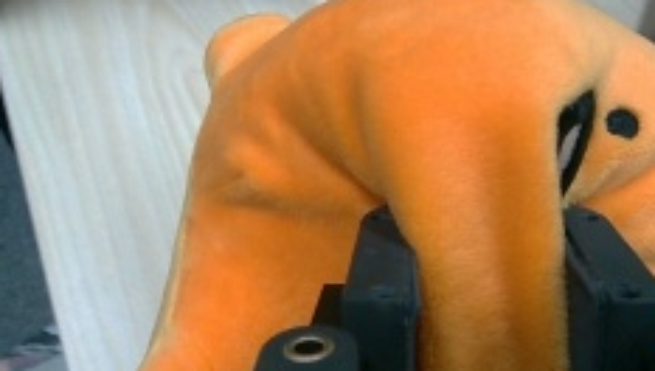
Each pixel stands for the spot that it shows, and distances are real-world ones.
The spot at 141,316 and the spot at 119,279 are 1.7 cm apart.
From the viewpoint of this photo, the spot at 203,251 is 11.9 cm away.
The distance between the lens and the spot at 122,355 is 20.2 cm.
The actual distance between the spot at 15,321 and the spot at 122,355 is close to 83.9 cm.
